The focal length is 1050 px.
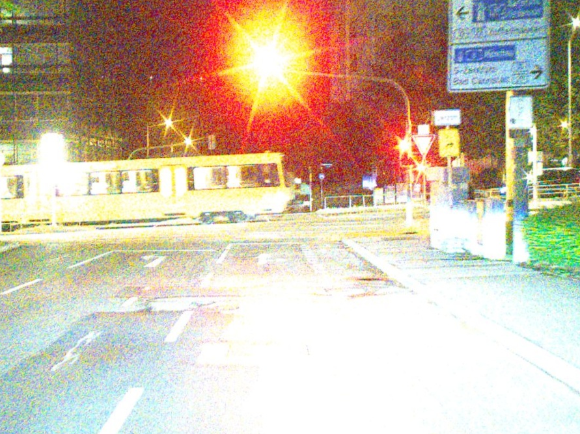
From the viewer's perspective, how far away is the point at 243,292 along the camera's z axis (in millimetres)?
16605

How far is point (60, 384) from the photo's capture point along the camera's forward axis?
335 inches

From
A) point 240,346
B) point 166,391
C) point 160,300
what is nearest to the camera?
point 166,391

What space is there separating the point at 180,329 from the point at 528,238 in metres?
8.73

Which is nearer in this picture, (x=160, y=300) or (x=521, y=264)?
(x=160, y=300)

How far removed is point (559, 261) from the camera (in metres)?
17.9

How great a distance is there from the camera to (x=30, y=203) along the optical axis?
56.0 meters

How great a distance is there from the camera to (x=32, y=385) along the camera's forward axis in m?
8.50

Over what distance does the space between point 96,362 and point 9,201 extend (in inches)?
1898

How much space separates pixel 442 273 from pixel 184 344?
788 centimetres

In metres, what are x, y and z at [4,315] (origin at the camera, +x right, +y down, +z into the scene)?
(-3.70, 1.22, 13.77)

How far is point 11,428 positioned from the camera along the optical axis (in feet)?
22.9

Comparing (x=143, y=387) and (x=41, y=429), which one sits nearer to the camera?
(x=41, y=429)

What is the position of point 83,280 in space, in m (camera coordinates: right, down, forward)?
(-3.78, 1.11, 19.40)

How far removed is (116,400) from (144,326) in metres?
4.52

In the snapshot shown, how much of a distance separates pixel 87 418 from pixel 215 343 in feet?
12.2

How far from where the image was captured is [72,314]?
1367cm

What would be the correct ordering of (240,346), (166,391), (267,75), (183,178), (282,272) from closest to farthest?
(166,391)
(240,346)
(282,272)
(267,75)
(183,178)

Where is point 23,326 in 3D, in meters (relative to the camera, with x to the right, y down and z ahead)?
(-3.17, 1.24, 12.60)

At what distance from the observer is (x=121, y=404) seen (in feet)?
25.4

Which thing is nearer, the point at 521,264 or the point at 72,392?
the point at 72,392

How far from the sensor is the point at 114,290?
56.0ft

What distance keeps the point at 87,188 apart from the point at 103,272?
123 ft
